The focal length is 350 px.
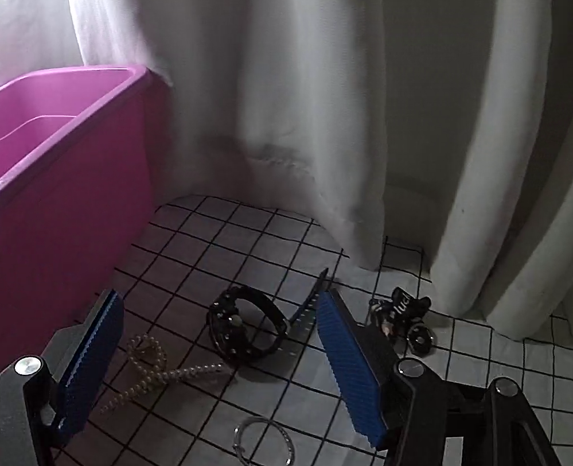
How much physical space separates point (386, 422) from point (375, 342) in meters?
0.026

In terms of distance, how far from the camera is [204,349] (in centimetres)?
30.6

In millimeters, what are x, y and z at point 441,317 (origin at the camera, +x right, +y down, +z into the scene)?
(163, 87, 336)

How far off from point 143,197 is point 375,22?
310mm

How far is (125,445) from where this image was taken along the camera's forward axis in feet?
0.765

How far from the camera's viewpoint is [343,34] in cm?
21.5

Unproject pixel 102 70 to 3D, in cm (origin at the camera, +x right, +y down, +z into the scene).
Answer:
(-19.6, -18.0, 32.0)

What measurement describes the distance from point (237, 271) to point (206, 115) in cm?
18.0

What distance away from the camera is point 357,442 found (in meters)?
0.248

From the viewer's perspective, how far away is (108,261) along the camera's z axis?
34.7 cm

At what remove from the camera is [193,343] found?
31.0 centimetres

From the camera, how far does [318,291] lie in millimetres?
352

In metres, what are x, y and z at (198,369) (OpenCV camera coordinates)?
(-0.071, 0.116, 0.277)

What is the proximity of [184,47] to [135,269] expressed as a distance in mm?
247

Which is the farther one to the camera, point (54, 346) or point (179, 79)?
point (179, 79)

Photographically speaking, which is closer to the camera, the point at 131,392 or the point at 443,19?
the point at 443,19

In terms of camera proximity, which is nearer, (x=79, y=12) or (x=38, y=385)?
(x=38, y=385)

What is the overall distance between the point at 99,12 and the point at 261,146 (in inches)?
9.42

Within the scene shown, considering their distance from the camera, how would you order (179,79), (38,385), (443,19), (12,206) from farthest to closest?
(179,79) > (443,19) > (12,206) > (38,385)

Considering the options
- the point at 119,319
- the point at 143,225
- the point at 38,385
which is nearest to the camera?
the point at 38,385

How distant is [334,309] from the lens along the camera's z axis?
0.109 metres

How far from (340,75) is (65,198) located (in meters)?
0.240

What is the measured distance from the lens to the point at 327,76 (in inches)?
10.00
